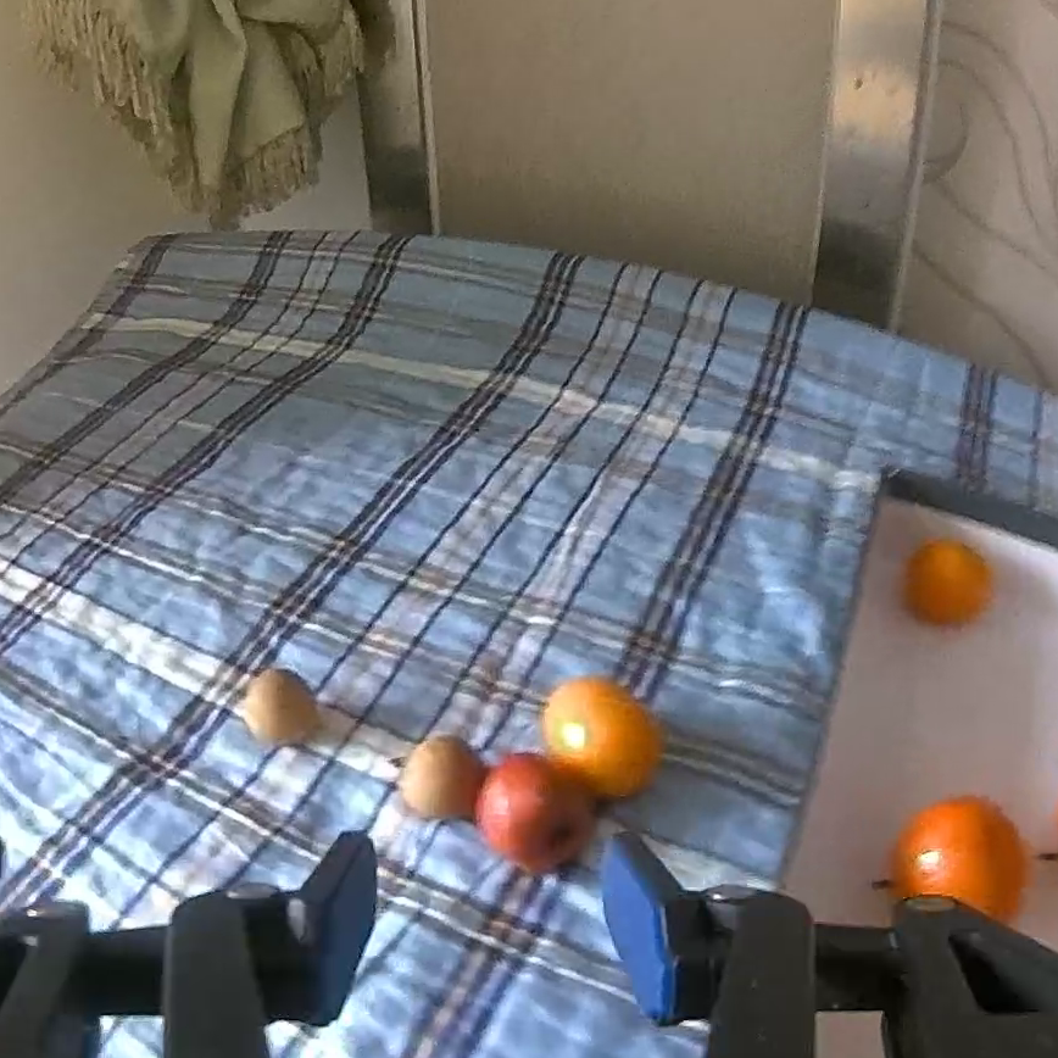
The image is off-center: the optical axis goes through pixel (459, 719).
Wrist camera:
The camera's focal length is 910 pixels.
Input: Roughly where is the apple relative to the camera, in mm? Use x right, y down, z forward for the axes and give x, y, z.
Output: 12, 47, 237
